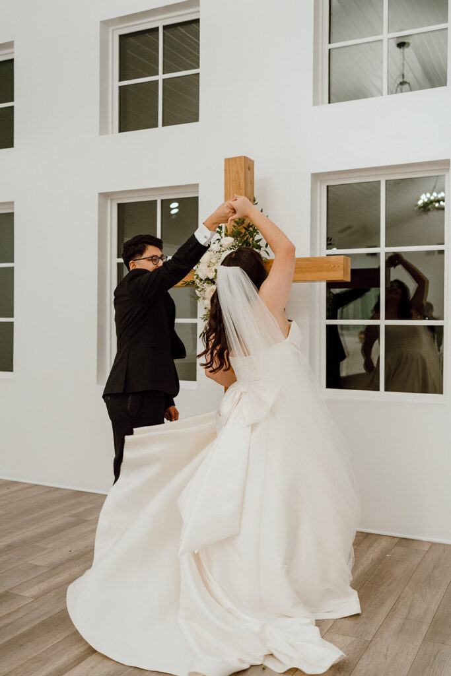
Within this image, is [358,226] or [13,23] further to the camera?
[13,23]

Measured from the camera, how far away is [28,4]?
4.71 metres

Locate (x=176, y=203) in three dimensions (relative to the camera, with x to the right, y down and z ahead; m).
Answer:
(-0.35, -0.97, 4.43)

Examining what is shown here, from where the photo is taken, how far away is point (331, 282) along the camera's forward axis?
3906mm

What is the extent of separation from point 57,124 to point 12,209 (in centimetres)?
84

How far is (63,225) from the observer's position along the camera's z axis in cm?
463

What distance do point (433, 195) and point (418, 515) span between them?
189cm

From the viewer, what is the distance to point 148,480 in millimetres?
2547

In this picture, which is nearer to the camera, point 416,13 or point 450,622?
point 450,622

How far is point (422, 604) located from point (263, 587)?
0.84 meters

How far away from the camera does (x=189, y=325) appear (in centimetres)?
439

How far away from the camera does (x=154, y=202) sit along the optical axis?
14.8 ft

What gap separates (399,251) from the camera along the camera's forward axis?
12.3ft

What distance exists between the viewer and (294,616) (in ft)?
7.61

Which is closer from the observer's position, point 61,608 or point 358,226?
point 61,608

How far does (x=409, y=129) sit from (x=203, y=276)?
147cm

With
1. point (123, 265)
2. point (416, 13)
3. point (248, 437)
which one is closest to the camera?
point (248, 437)

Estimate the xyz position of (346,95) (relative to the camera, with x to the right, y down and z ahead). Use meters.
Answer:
(0.76, -1.52, 3.85)

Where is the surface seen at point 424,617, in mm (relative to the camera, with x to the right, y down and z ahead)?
(837, 1174, 2578)

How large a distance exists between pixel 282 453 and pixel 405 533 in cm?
161

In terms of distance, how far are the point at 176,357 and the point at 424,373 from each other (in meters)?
1.50

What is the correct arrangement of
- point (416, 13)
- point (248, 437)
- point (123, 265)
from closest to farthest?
point (248, 437), point (416, 13), point (123, 265)

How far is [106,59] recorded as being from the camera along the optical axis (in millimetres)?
4551
